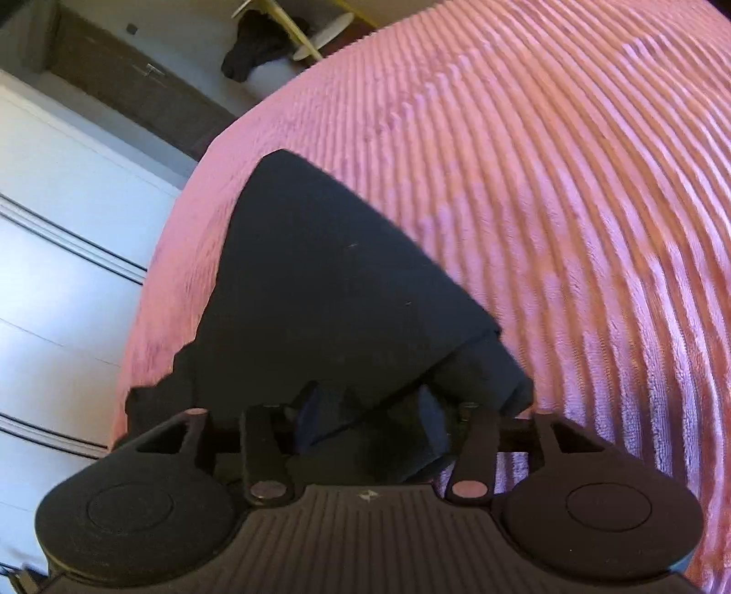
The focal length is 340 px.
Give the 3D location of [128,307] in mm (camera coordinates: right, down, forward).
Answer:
(-994, -33, 1150)

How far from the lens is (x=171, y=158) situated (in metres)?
2.300

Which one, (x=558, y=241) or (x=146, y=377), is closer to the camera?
(x=558, y=241)

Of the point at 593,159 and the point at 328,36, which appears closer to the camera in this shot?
the point at 593,159

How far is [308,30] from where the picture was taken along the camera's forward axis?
121.6 centimetres

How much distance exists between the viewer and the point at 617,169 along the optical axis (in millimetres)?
140

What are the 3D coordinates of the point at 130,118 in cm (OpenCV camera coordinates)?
(-199.6, -163.8, 196.3)

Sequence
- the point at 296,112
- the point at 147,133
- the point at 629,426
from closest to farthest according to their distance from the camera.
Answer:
1. the point at 629,426
2. the point at 296,112
3. the point at 147,133

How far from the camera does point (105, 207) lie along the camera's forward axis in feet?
3.419

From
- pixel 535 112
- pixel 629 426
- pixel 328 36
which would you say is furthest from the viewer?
pixel 328 36

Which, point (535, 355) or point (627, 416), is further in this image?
point (535, 355)

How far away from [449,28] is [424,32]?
3.9cm

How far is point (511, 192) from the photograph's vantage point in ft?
0.583

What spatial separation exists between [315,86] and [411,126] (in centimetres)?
25.5

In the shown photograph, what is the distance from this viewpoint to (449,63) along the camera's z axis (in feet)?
0.823

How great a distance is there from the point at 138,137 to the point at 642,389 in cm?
320.0

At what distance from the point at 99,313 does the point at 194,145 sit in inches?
74.10

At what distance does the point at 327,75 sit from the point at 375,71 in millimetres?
119

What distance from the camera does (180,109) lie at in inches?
76.90

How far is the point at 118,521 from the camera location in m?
0.039

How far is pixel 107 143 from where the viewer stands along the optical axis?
39.49 inches

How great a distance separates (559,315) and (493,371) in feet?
0.153

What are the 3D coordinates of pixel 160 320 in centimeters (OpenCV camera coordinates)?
(-32.1, 0.8, 45.3)
